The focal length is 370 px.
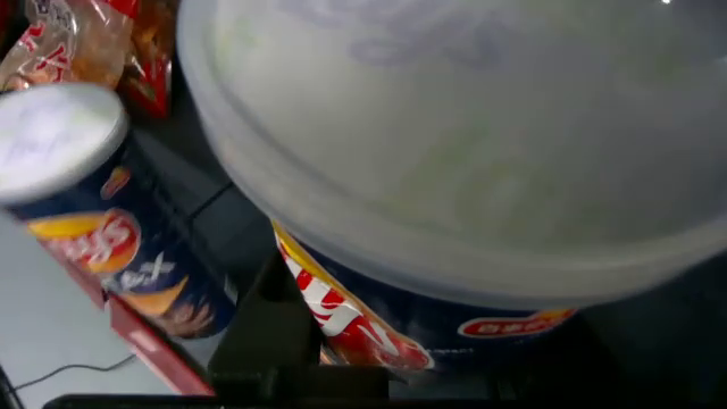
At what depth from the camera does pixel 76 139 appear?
0.454ft

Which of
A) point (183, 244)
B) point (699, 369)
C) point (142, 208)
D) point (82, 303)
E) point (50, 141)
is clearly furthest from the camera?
point (82, 303)

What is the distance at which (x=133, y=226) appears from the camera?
167 mm

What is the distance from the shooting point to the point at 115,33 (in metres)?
0.385

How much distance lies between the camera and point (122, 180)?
152mm

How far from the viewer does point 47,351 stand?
326 millimetres

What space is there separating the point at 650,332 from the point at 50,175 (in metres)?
0.397

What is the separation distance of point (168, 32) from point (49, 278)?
289mm

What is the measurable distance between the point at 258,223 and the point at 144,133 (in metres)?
0.203

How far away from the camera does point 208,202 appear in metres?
0.387

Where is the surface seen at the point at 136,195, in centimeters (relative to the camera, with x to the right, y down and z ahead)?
(-9.8, -0.4, 16.3)

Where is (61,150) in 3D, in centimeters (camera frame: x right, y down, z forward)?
(-10.8, -2.0, 13.5)

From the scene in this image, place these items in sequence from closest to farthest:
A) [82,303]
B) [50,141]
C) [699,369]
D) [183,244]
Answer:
[50,141]
[183,244]
[699,369]
[82,303]

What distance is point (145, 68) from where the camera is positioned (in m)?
0.430

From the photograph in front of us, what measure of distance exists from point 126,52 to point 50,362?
1.015 feet

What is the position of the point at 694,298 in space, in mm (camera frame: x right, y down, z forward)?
(275, 76, 309)

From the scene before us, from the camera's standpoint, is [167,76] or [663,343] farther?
[167,76]

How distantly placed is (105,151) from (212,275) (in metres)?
0.121

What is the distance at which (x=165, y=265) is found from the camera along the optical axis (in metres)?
0.195

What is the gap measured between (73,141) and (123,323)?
0.230m

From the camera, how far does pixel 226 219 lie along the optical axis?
373 mm

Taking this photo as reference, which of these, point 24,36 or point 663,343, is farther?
point 24,36

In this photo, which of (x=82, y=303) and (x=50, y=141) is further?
(x=82, y=303)
